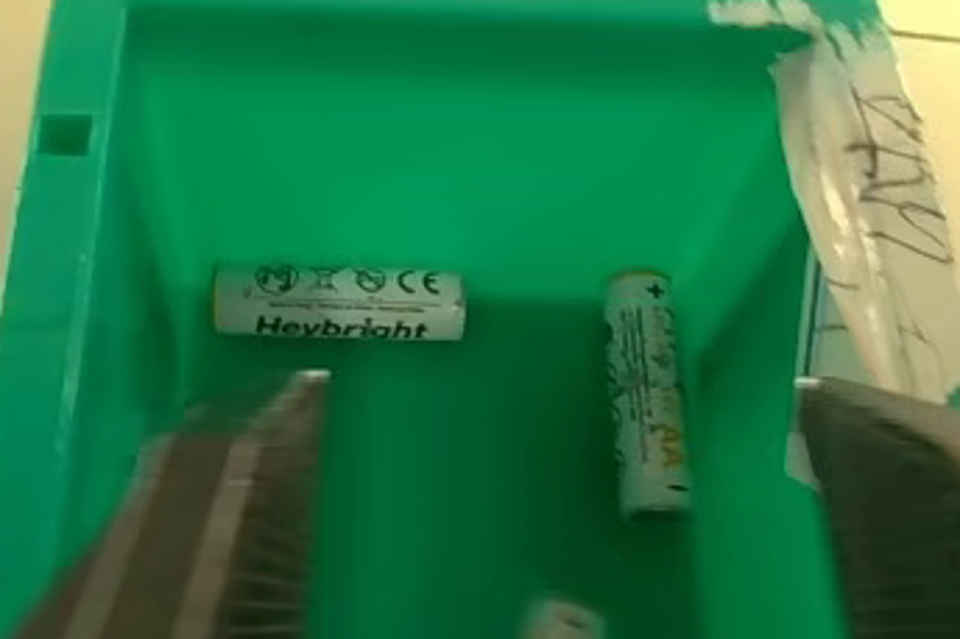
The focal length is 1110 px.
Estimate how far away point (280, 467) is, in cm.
8.0
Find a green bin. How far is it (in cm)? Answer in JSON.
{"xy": [174, 65], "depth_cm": 16.3}
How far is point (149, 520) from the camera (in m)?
0.069
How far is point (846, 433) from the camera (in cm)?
9.1
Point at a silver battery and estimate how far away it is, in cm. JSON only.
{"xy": [640, 299], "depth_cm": 22.0}
